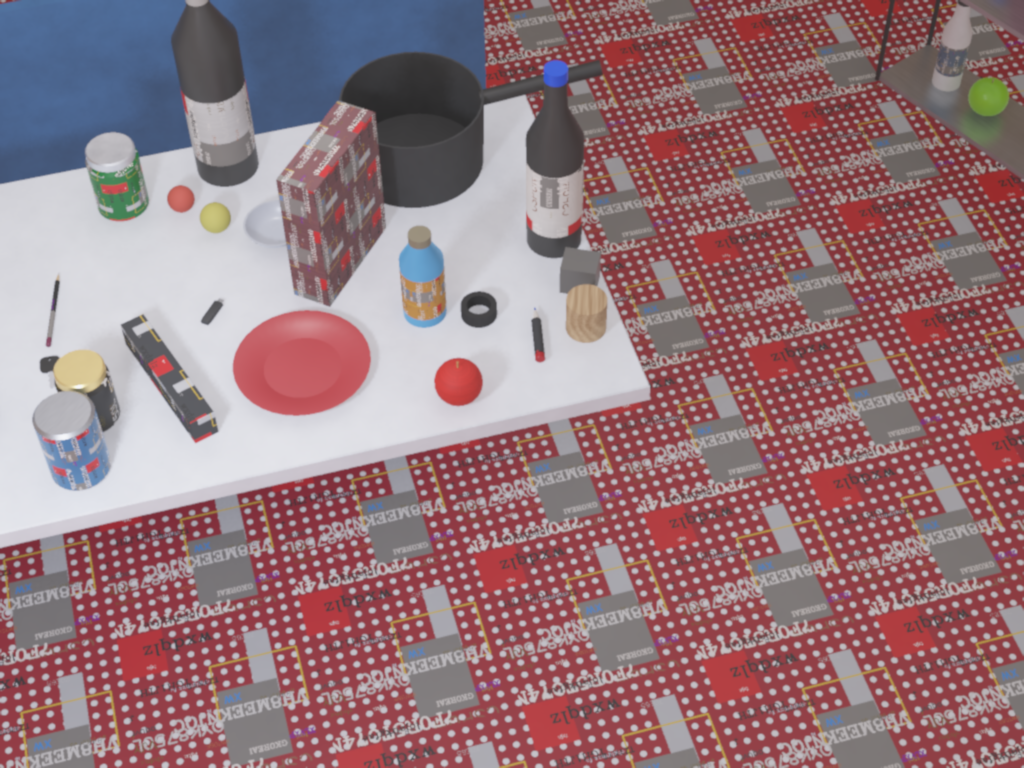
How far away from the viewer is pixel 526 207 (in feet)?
7.690

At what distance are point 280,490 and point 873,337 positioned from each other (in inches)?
45.55

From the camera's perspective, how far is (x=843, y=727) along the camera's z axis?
281.1cm

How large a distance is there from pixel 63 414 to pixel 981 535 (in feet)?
5.505

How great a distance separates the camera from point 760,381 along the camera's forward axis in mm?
3269

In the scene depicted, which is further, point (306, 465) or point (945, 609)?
point (945, 609)

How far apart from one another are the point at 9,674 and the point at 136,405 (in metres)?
0.882

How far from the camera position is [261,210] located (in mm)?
2415

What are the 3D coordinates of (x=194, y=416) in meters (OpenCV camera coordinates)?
(-0.391, 0.040, 2.155)

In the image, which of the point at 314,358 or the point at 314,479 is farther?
the point at 314,479

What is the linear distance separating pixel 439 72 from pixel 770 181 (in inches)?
50.60

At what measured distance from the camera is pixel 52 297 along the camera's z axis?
2.333m

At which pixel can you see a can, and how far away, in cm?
[71, 440], 205.7 cm

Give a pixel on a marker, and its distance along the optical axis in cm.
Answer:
(538, 337), 226.7 cm

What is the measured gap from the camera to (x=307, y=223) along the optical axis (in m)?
2.210

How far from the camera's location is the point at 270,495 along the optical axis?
3.114 m

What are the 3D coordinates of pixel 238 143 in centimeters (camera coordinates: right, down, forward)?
(-37.8, -33.3, 241.9)

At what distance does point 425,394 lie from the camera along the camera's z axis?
7.303ft
